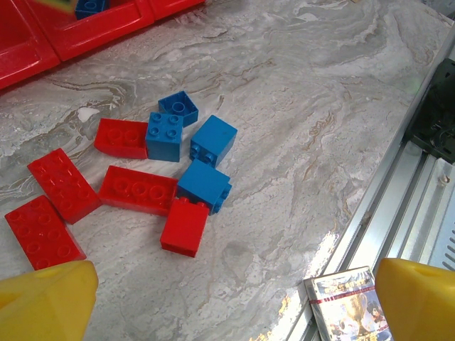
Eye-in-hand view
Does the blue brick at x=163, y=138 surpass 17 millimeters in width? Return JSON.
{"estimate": true}
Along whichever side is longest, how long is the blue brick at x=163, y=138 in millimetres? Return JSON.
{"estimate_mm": 47}
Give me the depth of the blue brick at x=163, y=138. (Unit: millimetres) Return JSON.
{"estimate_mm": 257}
